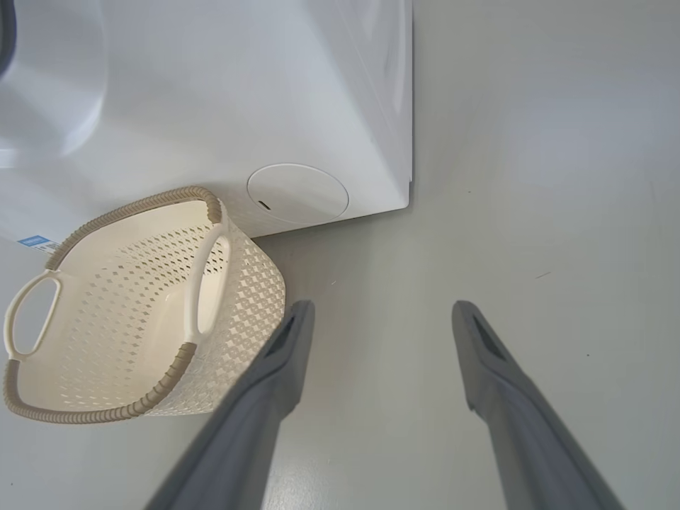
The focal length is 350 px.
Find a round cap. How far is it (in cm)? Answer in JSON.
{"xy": [297, 195], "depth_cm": 36.7}
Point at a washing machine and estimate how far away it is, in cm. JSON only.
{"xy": [202, 106], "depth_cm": 26.4}
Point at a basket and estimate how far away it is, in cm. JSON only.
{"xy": [132, 206], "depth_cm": 38.5}
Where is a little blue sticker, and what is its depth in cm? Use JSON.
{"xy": [33, 241], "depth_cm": 48.2}
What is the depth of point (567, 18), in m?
0.430
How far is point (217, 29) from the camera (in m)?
0.210
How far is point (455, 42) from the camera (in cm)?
49.2
